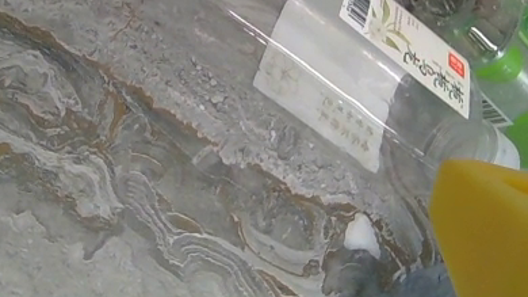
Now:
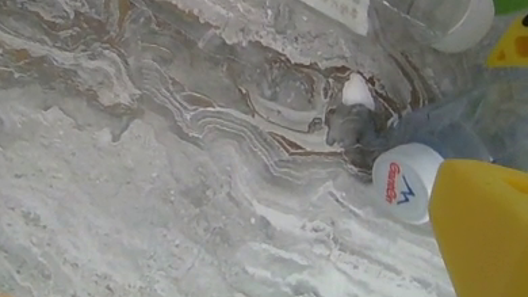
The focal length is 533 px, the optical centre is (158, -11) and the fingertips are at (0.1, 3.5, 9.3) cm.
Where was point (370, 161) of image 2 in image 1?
out of view
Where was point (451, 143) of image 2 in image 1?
out of view
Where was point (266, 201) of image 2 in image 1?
out of view
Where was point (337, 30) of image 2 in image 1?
[345, 163]
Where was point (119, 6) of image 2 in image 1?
[114, 109]
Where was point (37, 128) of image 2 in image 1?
[4, 233]
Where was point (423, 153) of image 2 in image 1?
out of view
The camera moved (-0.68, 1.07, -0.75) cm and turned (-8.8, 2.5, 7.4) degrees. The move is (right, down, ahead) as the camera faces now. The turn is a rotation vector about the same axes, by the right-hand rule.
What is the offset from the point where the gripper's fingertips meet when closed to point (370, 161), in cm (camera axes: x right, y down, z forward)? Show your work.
Same point in image 1: out of view, so can't triangulate
Depth ≈ 26.7 cm
Right of the camera = (x − centre x) × depth / focal length = (370 − 158) × 26.7 / 533 = 10.6 cm
Down from the camera = (y − centre y) × depth / focal length = (161 − (-11)) × 26.7 / 533 = 8.6 cm
From the fingertips = (right, down, depth) − fingertips = (10.6, 8.6, 26.7) − (0.1, 3.5, 9.3) = (10.5, 5.1, 17.4) cm
Would the fingertips close on that exact spot? no
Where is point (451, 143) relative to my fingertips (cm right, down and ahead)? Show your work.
Same point in image 1: out of view, so can't triangulate
Depth ≈ 24.0 cm
Right of the camera ≈ 13.4 cm
Down from the camera ≈ 7.0 cm
From the fingertips = (right, down, depth) − fingertips = (13.4, 7.0, 24.0) − (0.1, 3.5, 9.3) = (13.3, 3.5, 14.7) cm
Would the fingertips close on that exact spot? no
